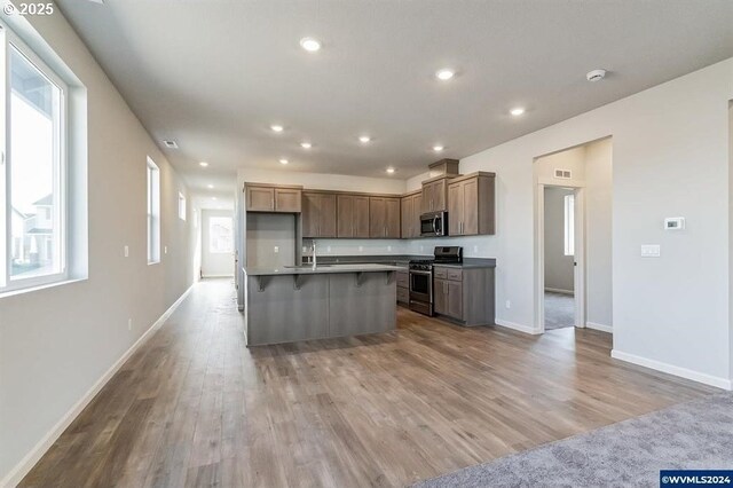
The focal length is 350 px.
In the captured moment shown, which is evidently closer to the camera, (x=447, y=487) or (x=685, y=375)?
(x=447, y=487)

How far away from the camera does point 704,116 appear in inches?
123

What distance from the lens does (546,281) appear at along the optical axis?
31.6 ft

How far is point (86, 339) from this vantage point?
8.99 feet

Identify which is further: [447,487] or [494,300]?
[494,300]

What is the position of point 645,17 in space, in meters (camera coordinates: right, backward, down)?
(1.91, -2.39, -1.55)

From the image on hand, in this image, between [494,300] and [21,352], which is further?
[494,300]

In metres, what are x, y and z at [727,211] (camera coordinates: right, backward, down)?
(3.07, -2.98, -0.28)

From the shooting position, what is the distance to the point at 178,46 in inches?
108

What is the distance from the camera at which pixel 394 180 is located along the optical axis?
8.14m

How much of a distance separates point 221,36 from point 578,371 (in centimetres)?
430

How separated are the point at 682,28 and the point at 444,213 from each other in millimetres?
3884

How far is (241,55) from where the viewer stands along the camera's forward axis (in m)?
2.87

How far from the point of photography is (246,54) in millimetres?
2850

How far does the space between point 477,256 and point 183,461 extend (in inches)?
199

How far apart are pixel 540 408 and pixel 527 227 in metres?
2.93

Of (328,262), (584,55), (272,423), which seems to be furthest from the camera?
(328,262)

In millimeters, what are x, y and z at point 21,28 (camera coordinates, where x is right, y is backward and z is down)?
(-1975, -2004, -1235)

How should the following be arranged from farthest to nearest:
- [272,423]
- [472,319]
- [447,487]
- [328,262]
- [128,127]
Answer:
1. [328,262]
2. [472,319]
3. [128,127]
4. [272,423]
5. [447,487]

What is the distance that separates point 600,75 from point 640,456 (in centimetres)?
303

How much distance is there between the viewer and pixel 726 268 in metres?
2.98

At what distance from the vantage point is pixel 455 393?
292 centimetres

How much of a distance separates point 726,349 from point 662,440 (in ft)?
4.91
